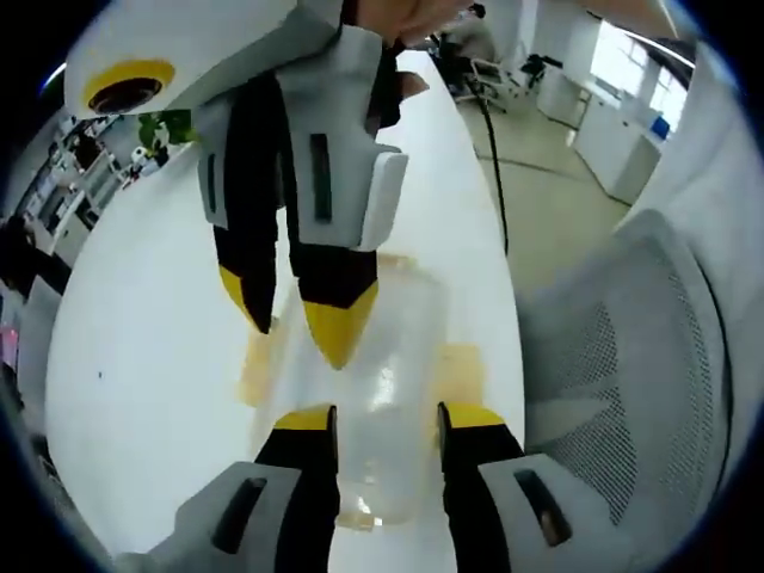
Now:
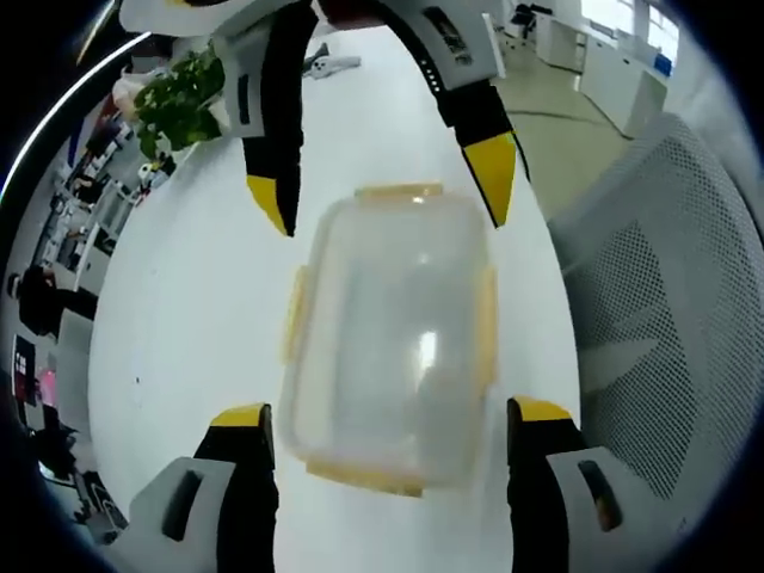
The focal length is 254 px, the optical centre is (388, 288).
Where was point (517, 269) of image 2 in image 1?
[478, 338]
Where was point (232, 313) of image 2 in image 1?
[199, 334]
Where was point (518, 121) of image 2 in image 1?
[506, 171]
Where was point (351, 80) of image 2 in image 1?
hidden
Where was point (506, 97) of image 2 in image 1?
[500, 146]
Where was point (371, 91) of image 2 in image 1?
hidden
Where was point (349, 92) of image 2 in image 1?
hidden
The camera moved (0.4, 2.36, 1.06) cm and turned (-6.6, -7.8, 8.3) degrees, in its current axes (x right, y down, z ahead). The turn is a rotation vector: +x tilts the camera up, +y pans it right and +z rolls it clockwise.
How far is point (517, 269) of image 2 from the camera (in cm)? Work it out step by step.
Match in image 1: (478, 338)
Lens distortion: too large to triangulate
Depth ≈ 19.9 cm
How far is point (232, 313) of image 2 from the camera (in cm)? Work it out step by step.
Match in image 1: (199, 334)
Lens distortion: too large to triangulate
Depth ≈ 24.5 cm
